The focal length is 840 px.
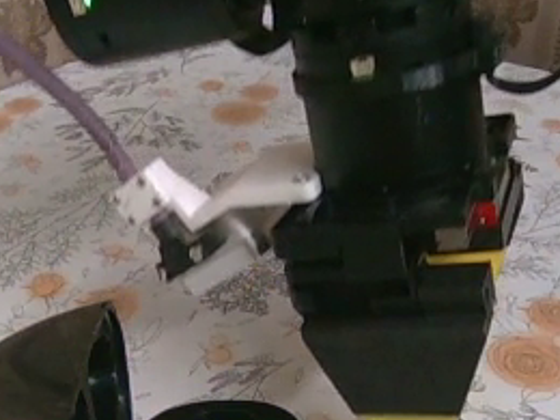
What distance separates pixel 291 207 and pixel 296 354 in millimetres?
125

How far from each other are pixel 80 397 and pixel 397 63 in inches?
7.82

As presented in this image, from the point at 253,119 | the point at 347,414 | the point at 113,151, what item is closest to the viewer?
the point at 113,151

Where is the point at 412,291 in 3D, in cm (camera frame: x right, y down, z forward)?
(4.1, 2.6, 26.3)

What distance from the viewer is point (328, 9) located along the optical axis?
259mm

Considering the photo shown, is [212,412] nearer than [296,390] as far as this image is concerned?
Yes

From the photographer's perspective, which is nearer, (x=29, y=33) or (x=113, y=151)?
(x=113, y=151)

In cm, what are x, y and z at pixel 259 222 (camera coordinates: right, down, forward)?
(-0.8, 0.5, 30.7)

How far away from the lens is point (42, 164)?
54.3 cm

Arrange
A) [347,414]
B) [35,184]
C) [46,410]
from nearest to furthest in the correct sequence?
[46,410] < [347,414] < [35,184]

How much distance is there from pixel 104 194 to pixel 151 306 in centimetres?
12.0

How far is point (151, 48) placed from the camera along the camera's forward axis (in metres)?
0.281

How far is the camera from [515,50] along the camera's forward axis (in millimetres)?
781

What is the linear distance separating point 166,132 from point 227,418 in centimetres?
50.1

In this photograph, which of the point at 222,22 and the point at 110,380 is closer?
the point at 110,380

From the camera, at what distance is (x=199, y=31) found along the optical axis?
0.897 feet

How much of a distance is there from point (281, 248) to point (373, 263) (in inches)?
1.18

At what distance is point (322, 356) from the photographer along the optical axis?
279 millimetres

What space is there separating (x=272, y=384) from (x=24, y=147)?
28.6 centimetres

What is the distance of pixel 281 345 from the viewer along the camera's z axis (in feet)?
1.280

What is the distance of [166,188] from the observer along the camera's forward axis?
11.86 inches

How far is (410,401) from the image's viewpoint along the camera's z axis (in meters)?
0.277

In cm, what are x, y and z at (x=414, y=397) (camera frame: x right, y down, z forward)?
(4.4, 6.2, 27.6)
